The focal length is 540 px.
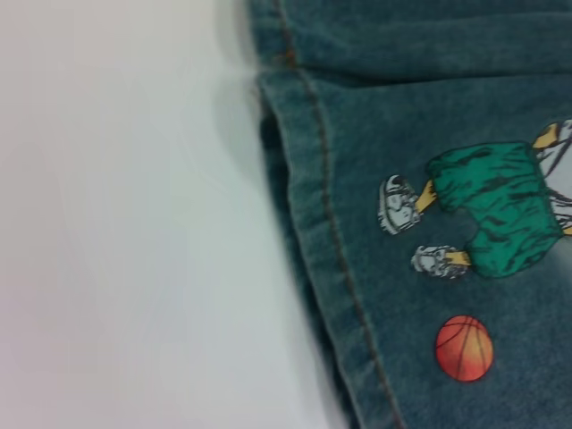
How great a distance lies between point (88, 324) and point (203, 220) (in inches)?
2.27

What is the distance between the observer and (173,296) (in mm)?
211

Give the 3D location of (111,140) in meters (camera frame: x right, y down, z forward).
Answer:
(-0.065, -0.029, 0.212)

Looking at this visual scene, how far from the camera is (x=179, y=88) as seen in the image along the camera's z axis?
0.724ft

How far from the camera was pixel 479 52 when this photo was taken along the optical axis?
0.794 feet

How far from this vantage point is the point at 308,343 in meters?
0.223

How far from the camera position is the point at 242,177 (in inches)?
8.78

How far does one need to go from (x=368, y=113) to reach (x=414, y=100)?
0.071ft

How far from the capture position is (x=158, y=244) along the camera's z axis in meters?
0.212

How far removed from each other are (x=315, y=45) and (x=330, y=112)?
0.033 metres

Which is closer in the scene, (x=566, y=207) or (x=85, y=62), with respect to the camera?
(x=85, y=62)

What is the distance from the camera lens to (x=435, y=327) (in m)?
0.236

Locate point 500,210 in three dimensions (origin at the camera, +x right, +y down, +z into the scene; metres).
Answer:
(0.101, -0.003, 0.250)

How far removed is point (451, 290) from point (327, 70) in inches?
4.30

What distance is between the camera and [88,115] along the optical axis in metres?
0.211

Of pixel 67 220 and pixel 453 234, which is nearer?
pixel 67 220

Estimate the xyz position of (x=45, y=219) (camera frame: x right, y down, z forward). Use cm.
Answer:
(-8.7, 0.1, 20.3)

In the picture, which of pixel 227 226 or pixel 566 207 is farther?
pixel 566 207

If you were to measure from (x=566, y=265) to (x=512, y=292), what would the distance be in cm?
3.3

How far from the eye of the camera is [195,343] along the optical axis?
21.1 cm

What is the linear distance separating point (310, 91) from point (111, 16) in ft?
0.276
